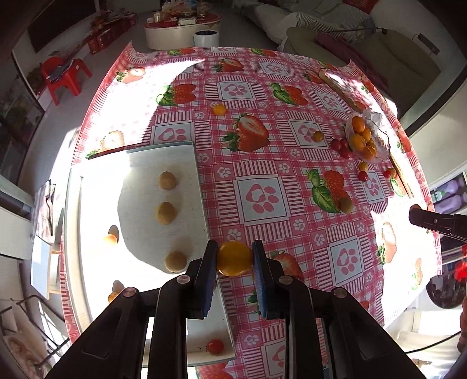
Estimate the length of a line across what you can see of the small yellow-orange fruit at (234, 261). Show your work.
Actual size ≈ 2.5 cm
Edges: (234, 240), (234, 277)
Apparent size = 277 − 240 = 37 px
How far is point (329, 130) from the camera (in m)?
0.327
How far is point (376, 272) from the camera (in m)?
0.234
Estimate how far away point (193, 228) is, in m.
0.223
